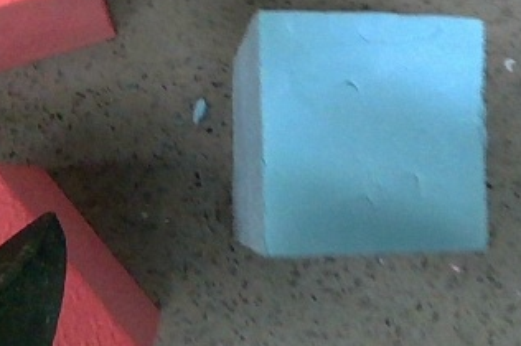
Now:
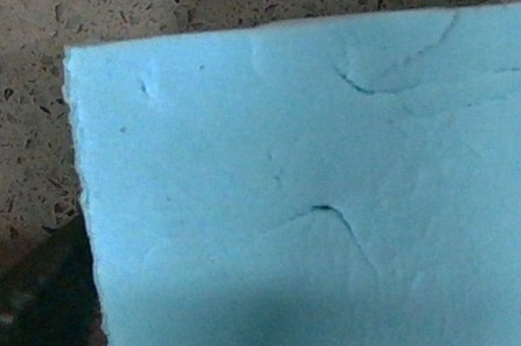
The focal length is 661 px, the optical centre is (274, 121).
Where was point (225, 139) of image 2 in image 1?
[316, 48]
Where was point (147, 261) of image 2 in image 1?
[282, 92]
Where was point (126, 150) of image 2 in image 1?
[278, 48]
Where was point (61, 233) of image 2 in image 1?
on the gripper
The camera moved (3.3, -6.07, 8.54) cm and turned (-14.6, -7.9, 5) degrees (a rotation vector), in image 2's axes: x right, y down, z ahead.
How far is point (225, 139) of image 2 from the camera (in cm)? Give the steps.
In image 1: (316, 48)
Lens distortion: small
Corrected for the turn = (316, 48) rotated by (14.6, 7.9, -5) degrees = (400, -143)
Parallax in y = -143 - 139 = -282 px
Pixels from centre = -143 - 121 = -264 px
Depth = (focal length × move down - pixels from centre × move ahead) / parallax = (661 × (-6.07) - (-264) × 8.54) / (-282) = (-4012.27 - (-2254.56)) / (-282) = -1757.71 / (-282) = 6.2 cm
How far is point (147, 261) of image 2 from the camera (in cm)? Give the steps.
In image 1: (282, 92)
Lens distortion: small
Corrected for the turn = (282, 92) rotated by (14.6, 7.9, -5) degrees = (366, -89)
Parallax in y = -89 - 261 = -350 px
Pixels from centre = -89 - 121 = -210 px
Depth = (focal length × move down - pixels from centre × move ahead) / parallax = (661 × (-6.07) - (-210) × 8.54) / (-350) = (-4012.27 - (-1793.4)) / (-350) = -2218.87 / (-350) = 6.3 cm
